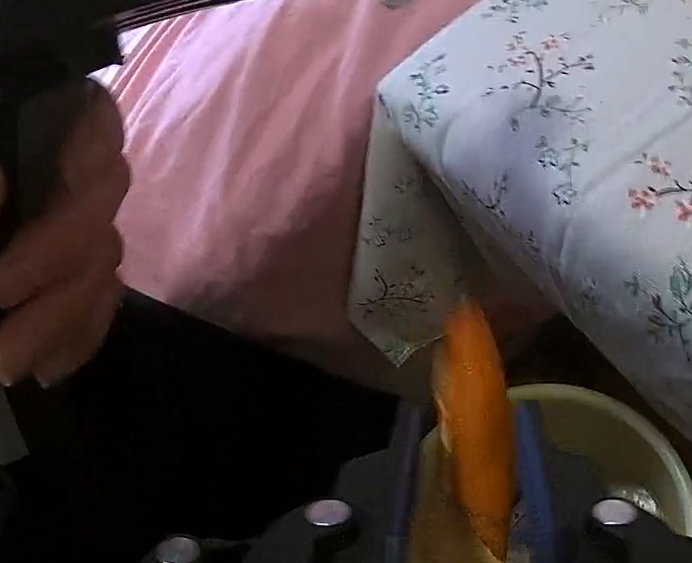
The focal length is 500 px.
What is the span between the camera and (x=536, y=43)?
0.739 feet

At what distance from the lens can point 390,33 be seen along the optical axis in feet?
0.956

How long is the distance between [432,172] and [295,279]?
4.75 inches

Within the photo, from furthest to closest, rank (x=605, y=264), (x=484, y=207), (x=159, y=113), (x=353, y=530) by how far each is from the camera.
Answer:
(x=159, y=113)
(x=484, y=207)
(x=605, y=264)
(x=353, y=530)

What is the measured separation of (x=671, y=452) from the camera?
0.808 ft

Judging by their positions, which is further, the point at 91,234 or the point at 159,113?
the point at 159,113

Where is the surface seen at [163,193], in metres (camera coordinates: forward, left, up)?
(0.316, 0.124, 0.057)

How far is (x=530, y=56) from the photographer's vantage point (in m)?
0.222

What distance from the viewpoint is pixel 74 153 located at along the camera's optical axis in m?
0.110

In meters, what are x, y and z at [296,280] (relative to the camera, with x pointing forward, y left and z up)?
(0.337, 0.034, 0.001)

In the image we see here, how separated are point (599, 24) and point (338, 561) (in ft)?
0.854

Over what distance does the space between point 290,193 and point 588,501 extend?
261 mm

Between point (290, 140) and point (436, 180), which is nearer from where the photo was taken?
point (436, 180)

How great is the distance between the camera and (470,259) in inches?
13.76

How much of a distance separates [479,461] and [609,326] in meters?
0.114

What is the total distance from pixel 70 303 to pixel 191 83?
0.888 ft

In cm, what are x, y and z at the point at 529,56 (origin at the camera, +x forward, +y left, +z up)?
(22.3, -8.7, 11.5)

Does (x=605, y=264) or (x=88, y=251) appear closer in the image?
(x=88, y=251)

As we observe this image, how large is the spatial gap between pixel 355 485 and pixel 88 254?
9.1cm

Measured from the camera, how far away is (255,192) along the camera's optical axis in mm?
305

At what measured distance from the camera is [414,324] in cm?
37.6

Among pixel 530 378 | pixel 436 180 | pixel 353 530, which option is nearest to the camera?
pixel 353 530

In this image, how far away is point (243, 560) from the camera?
0.240 ft
